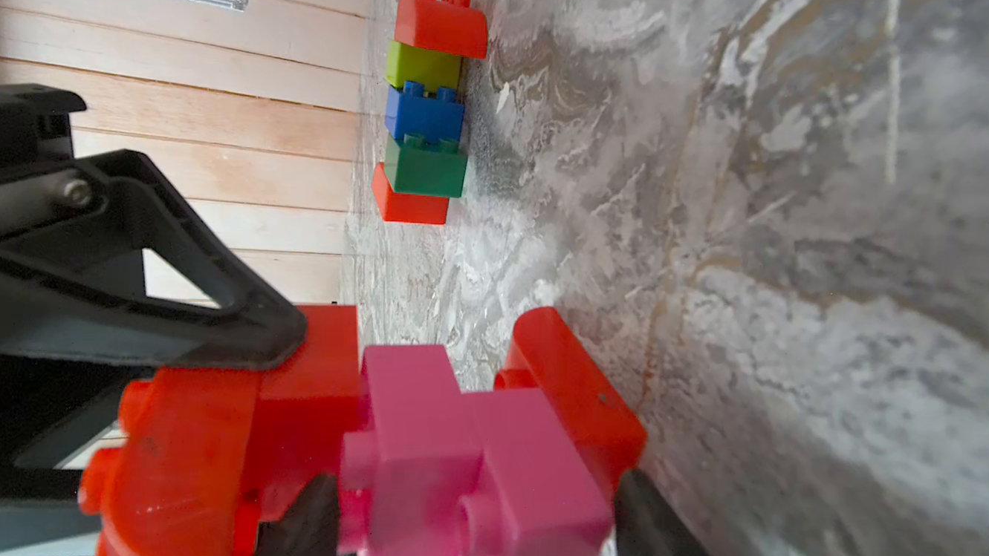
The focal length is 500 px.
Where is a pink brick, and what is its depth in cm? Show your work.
Position in the image: (537, 517)
Endpoints: (457, 517), (608, 534)
Size in the image = √((608 - 457)² + (534 - 517)²) = 152 px
True size ≈ 2.7 cm
Distance = focal length × true size / size in the image = 500 × 2.7 / 152 = 8.9 cm
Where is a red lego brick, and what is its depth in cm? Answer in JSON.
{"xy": [438, 25], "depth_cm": 20.8}
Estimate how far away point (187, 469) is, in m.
0.081
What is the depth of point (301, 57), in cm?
63.7
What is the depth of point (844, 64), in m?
0.073
